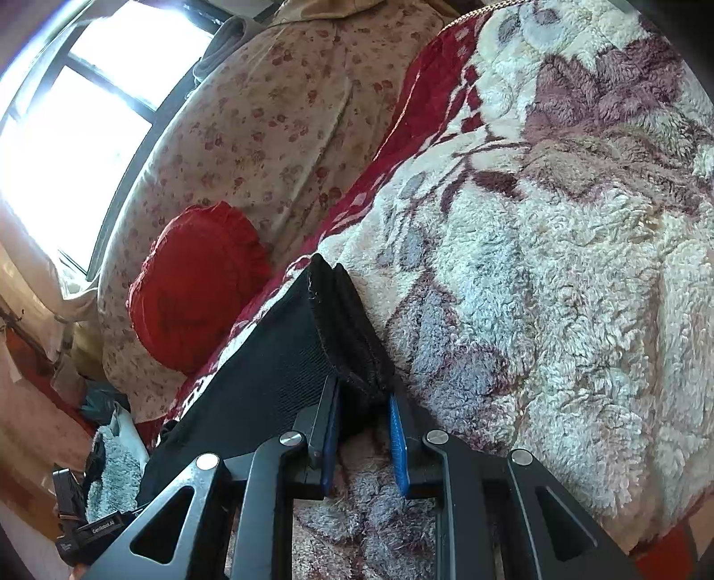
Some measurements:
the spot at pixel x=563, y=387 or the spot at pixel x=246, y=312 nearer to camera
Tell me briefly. The spot at pixel x=563, y=387 is in front.
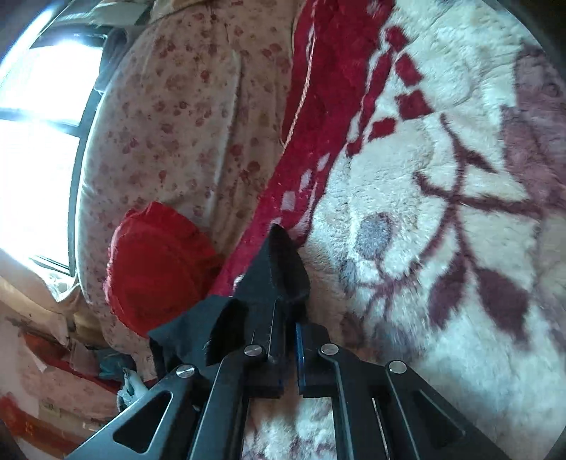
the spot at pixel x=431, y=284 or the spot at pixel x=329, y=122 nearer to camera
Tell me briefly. The spot at pixel x=431, y=284 is in front.
